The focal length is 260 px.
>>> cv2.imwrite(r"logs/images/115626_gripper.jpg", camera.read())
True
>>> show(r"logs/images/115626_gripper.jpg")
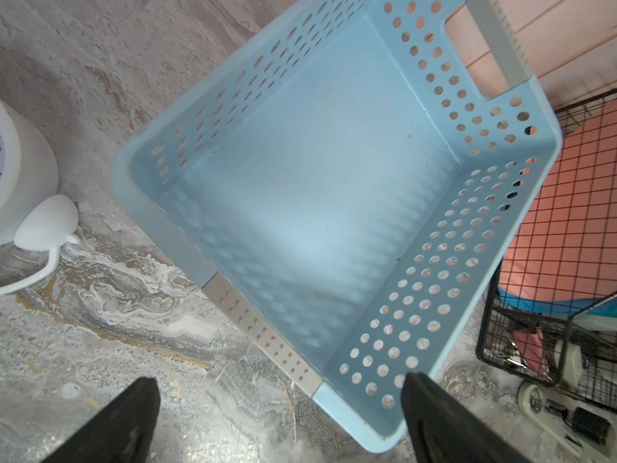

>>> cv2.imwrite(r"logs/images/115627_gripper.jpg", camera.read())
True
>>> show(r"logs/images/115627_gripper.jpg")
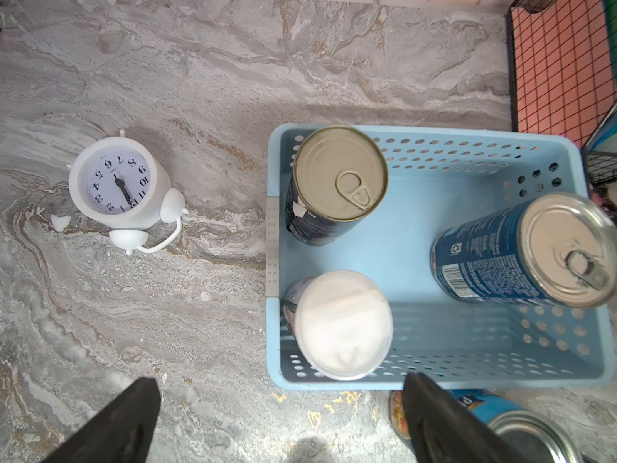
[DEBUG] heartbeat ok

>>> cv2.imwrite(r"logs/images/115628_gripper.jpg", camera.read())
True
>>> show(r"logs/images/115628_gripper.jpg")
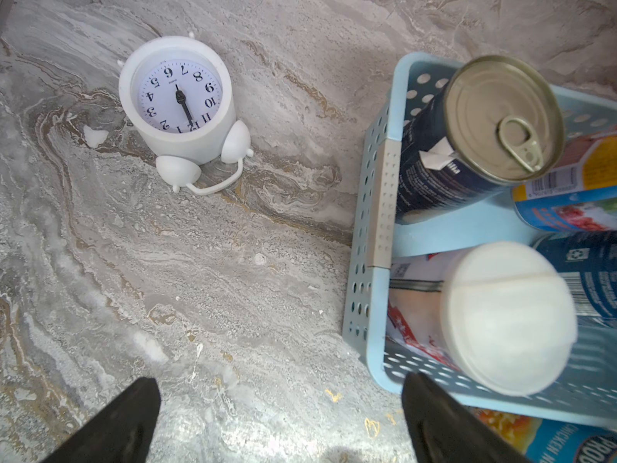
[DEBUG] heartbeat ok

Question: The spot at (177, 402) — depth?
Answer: 19.6 centimetres

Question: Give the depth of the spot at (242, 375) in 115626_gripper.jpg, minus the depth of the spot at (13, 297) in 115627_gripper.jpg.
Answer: -4.1 centimetres

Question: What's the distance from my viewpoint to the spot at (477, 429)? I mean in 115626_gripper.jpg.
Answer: 7.2 centimetres

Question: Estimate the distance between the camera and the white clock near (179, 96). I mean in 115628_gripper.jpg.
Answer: 20.0 centimetres

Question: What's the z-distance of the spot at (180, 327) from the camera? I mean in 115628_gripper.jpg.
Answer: 20.5 centimetres

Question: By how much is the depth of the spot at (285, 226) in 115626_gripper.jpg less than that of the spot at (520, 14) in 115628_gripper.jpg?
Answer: 11.1 centimetres

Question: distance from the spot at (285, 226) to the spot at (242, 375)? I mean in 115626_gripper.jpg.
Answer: 11.7 centimetres

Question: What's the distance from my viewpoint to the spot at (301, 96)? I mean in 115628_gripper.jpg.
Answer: 26.0 centimetres

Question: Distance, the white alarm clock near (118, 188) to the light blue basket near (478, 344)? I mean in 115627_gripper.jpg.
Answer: 42.4 centimetres

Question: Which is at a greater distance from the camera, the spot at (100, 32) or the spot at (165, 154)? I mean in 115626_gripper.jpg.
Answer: the spot at (100, 32)

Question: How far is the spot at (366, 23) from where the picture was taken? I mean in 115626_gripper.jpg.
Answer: 26.8 centimetres

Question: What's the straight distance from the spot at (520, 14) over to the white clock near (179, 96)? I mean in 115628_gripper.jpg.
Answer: 39.3 centimetres

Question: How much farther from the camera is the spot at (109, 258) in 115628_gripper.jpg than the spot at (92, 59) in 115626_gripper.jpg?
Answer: 3.2 centimetres

